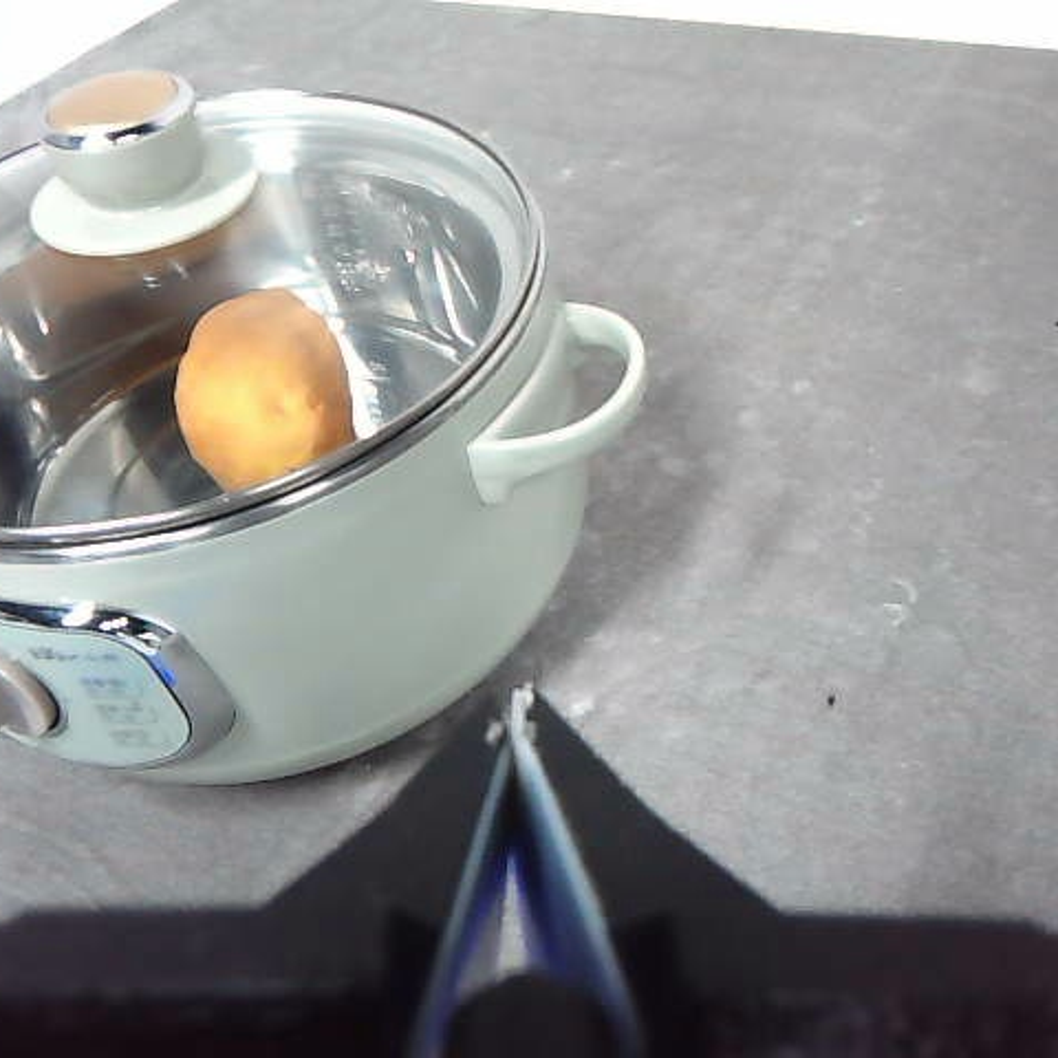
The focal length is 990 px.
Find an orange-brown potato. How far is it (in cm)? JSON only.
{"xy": [263, 391], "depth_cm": 34.4}
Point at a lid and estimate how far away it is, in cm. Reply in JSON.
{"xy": [122, 309], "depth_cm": 40.3}
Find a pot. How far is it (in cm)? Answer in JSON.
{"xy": [344, 594], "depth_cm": 28.0}
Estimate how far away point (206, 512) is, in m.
0.252
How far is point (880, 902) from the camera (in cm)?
29.9
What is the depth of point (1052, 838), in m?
0.304
